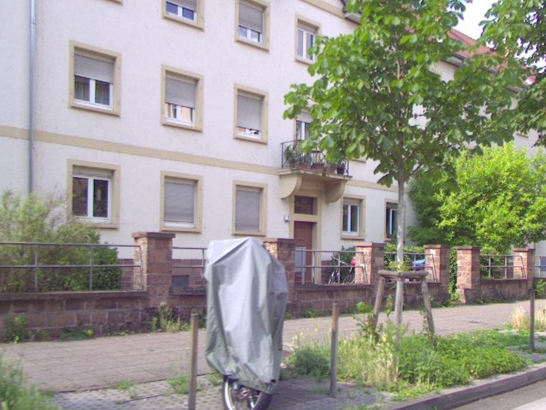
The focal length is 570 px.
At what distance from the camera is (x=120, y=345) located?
784cm

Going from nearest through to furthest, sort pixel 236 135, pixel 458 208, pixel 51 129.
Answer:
pixel 51 129
pixel 236 135
pixel 458 208

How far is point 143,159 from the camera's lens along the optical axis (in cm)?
1619

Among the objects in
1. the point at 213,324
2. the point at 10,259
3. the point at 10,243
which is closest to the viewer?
the point at 213,324

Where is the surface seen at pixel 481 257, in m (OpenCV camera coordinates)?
(6.38, 1.55, 17.73)

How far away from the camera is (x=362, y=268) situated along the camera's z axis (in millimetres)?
13493

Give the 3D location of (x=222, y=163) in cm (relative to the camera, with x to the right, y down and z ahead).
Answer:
(-159, -125, 1812)

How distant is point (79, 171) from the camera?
15033mm

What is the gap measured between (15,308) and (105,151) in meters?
8.09

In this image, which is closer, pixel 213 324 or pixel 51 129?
pixel 213 324

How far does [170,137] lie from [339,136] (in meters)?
10.5

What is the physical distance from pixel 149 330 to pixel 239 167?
9.89 metres

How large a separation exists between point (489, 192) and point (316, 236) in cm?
836

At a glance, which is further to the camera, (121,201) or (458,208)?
(458,208)

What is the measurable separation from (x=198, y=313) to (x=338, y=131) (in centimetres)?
338

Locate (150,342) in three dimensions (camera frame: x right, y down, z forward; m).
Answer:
(-1.78, 1.91, 8.09)

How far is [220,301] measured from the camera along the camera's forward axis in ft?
16.4

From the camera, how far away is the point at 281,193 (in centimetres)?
1973

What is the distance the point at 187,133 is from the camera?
17271 millimetres

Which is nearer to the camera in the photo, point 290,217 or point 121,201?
point 121,201

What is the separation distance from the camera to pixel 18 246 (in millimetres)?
8519

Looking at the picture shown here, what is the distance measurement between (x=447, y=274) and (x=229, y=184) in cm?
710

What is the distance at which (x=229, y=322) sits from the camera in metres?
4.86
